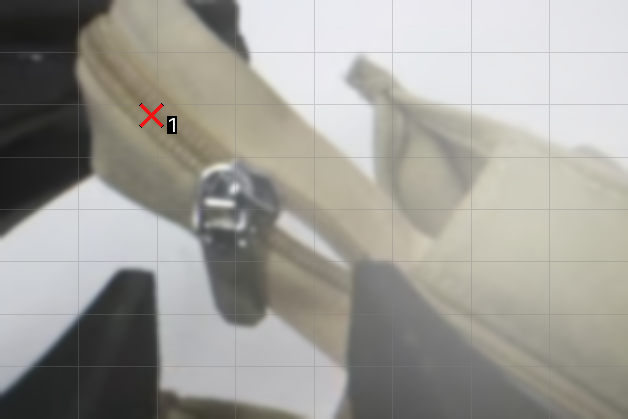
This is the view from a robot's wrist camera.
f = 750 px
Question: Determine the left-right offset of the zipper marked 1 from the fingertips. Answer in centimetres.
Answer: left: 1.7 centimeters

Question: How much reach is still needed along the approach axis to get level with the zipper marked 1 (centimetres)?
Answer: 2.1 centimeters

